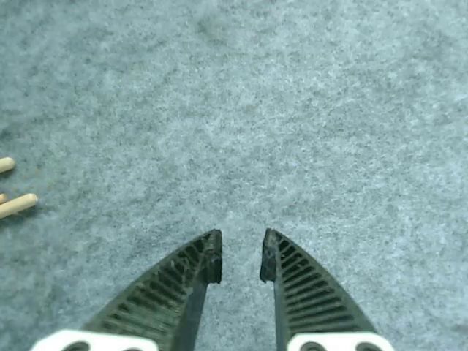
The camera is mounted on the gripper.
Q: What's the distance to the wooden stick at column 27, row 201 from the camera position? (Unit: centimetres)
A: 14.4
